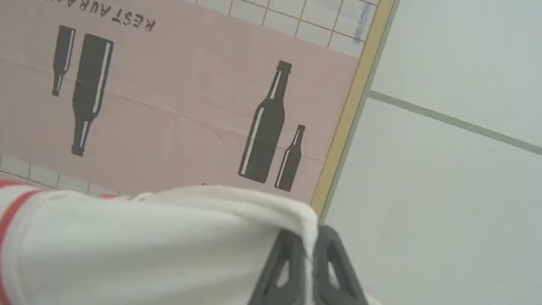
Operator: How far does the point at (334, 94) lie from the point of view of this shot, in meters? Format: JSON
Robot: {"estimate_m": 0.643}
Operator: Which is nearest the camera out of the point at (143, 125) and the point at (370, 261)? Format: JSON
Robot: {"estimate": "point at (143, 125)"}
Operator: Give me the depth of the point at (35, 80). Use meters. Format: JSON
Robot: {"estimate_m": 0.663}
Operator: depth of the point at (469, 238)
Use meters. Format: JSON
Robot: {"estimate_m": 0.750}
